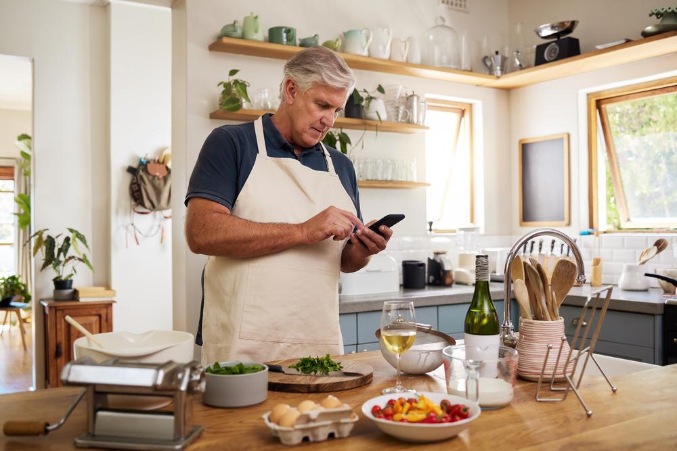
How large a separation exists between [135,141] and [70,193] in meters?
0.69

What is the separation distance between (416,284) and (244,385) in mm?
2932

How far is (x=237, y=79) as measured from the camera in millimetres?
3729

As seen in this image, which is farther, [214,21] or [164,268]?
[164,268]

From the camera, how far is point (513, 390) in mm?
1401

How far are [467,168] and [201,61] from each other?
93.1 inches

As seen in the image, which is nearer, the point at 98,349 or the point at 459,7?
the point at 98,349

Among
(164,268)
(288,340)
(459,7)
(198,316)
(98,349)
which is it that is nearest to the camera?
(98,349)

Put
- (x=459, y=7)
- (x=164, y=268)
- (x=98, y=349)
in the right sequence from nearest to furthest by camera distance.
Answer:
(x=98, y=349), (x=459, y=7), (x=164, y=268)

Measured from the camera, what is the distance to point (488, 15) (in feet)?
16.5

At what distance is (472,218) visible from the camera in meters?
5.12

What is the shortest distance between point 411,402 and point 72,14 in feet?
16.8

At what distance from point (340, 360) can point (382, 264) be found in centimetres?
217

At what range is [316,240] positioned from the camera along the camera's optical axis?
1.97 m

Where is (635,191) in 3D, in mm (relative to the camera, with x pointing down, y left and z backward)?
(-241, -2069, -4438)

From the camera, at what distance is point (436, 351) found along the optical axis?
166cm

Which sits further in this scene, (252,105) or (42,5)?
(42,5)

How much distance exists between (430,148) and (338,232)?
10.6 ft

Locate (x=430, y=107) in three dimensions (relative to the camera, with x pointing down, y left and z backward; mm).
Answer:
(-913, -712, -4906)

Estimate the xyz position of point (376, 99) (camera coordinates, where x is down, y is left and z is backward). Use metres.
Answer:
(-0.83, -0.25, -4.17)

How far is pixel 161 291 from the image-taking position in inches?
227

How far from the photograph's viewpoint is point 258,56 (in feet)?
12.9

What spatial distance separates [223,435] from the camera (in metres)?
1.20
